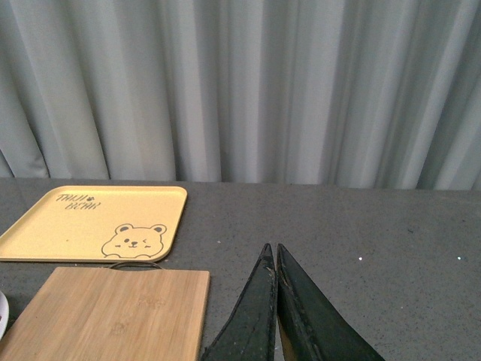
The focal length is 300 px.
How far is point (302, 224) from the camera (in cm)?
57.5
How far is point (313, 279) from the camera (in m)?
0.455
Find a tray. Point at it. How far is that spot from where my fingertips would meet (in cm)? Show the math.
Where the fingertips would meet: at (264, 251), depth ≈ 10.0 cm
Tray: at (79, 223), depth ≈ 57.8 cm
Ahead = object depth − fingertip depth = 57.8 − 10.0 = 47.8 cm
Right of the fingertips ≈ -32.2 cm
Down from the fingertips ≈ 5.5 cm
Distance = √(ahead² + right² + down²) = √(47.8² + (-32.2)² + 5.5²) = 57.9 cm
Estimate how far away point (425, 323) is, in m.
0.391
